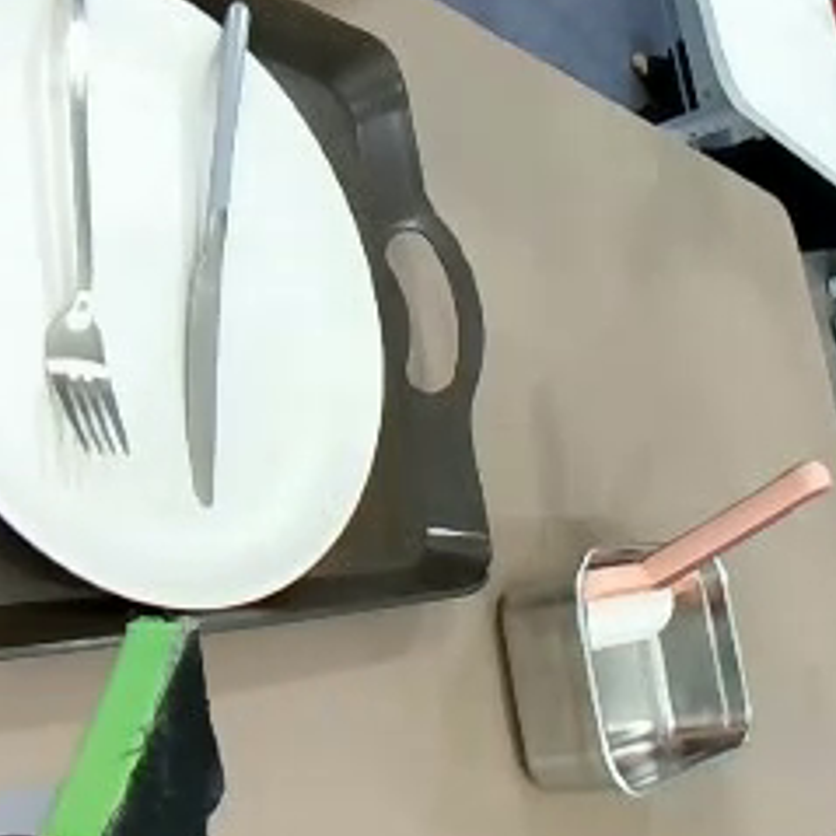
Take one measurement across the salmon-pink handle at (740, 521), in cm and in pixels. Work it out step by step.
Actual size ≈ 13.7 cm
Endpoints: (588, 600), (830, 475)
Apparent size = sqrt((830 - 588)^2 + (600 - 475)^2) = 272 px
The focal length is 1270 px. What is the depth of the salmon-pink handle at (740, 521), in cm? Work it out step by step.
Depth = focal length * actual size / apparent size = 1270 * 13.7 / 272 = 64.0 cm
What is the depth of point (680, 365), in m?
0.923
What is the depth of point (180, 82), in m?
0.516
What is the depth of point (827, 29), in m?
1.762
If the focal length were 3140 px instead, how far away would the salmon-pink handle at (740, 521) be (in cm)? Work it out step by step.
Depth = focal length * actual size / apparent size = 3140 * 13.7 / 272 = 158.2 cm
